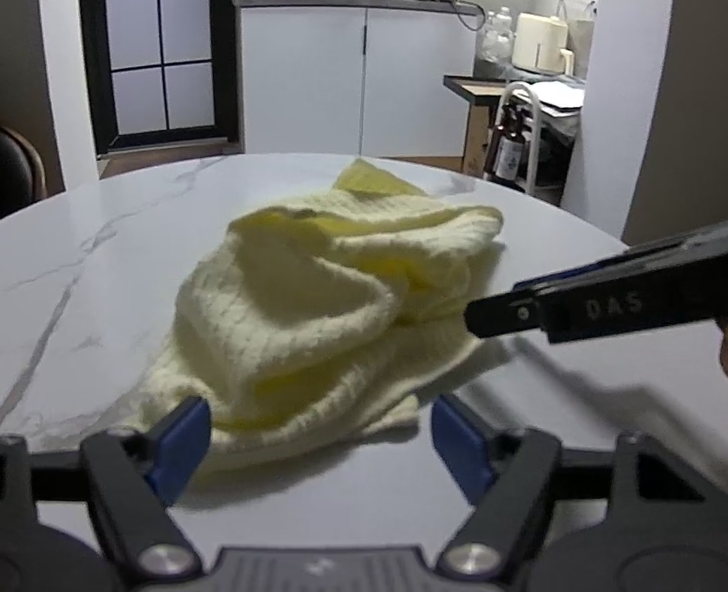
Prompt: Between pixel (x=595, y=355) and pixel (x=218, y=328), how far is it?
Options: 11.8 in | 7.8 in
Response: 7.8 in

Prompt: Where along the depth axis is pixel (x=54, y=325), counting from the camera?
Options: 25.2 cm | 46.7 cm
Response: 25.2 cm

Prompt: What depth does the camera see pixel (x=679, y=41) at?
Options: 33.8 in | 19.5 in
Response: 33.8 in

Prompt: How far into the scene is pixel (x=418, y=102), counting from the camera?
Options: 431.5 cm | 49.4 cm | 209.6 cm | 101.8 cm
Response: 209.6 cm

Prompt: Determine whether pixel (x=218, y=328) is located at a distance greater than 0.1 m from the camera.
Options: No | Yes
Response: Yes

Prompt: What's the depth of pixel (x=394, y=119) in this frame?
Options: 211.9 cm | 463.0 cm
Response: 211.9 cm

